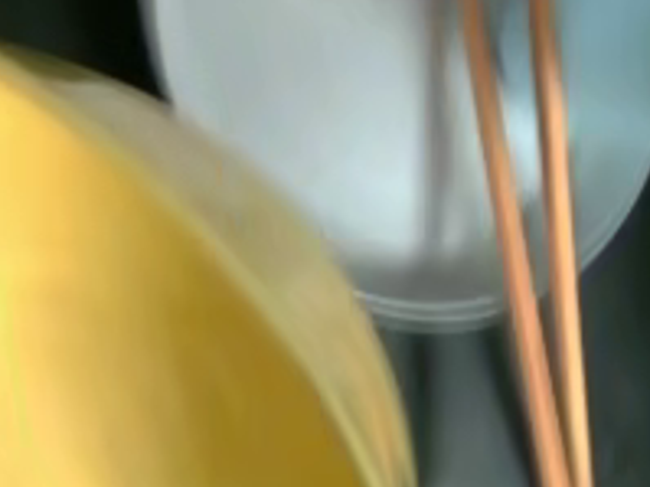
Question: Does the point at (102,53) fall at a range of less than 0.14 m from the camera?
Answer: no

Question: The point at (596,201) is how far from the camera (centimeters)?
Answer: 35.0 cm

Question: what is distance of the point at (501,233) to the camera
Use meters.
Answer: 0.323 m

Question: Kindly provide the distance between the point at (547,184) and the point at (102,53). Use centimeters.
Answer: 13.5 cm

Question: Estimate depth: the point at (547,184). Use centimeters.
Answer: 32.1 cm

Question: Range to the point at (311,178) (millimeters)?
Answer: 312 mm

